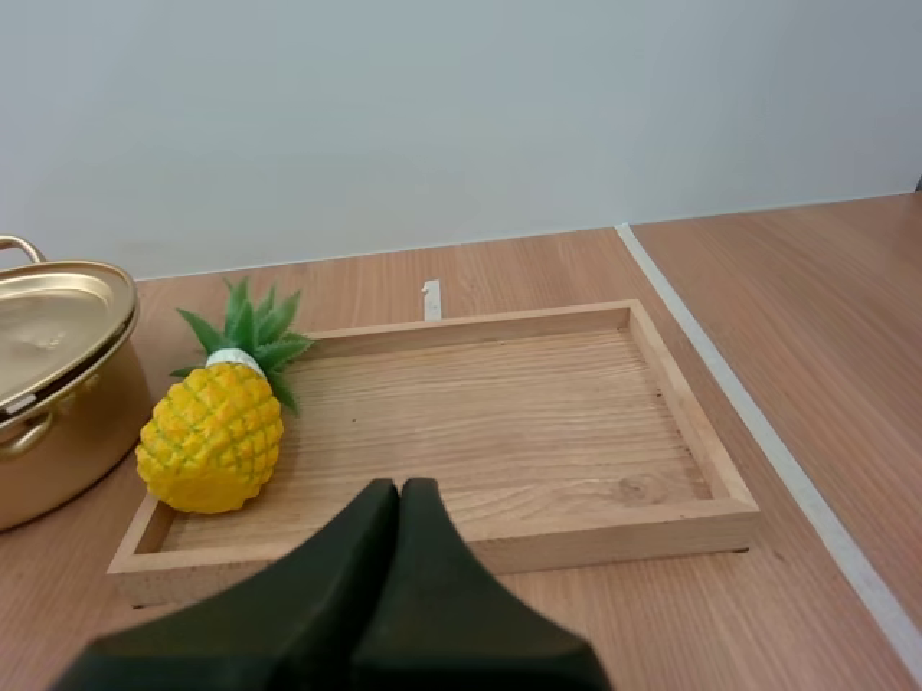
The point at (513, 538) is 23 millimeters above the table.
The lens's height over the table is 215 millimeters.
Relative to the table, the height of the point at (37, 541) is 0 millimeters.
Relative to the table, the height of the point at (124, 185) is 83 millimeters.
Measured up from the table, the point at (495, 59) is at 140 millimeters.
